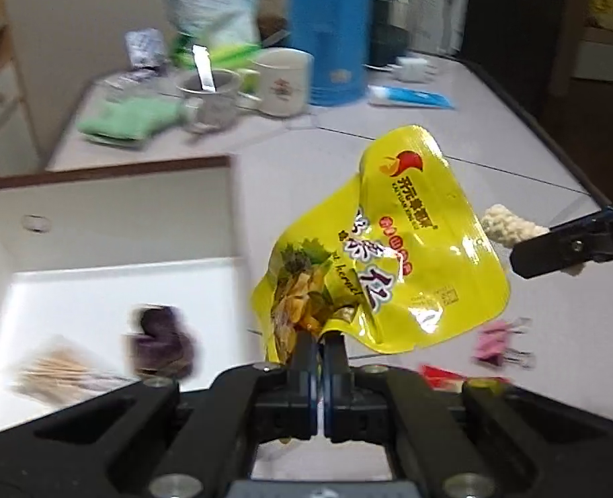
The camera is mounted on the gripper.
Need the closer of the crumpled yellow snack packet near (393, 259) and the pale worktop near (568, 333) to the camera. Use a full sentence.
Answer:
Comparing the crumpled yellow snack packet near (393, 259) and the pale worktop near (568, 333), the smaller distance from the camera belongs to the crumpled yellow snack packet.
Is the distance from the camera to the point at (437, 181) greater than the distance to the white brown-rimmed box near (117, 212)?
Answer:
no
dist the point at (562, 119) to the crumpled yellow snack packet near (393, 259)? Use a full sentence.
Answer:
A string stretched from the point at (562, 119) to the crumpled yellow snack packet near (393, 259) would measure 2.775 m.
Can you tell if the point at (82, 397) is closer to the camera than the point at (175, 237)?
Answer:
yes
Which is farther from the spot the photo was taken from, the point at (447, 261) or the point at (562, 119)? Use a full sentence.
Answer:
Comparing the point at (447, 261) with the point at (562, 119), the object at greater depth is the point at (562, 119).
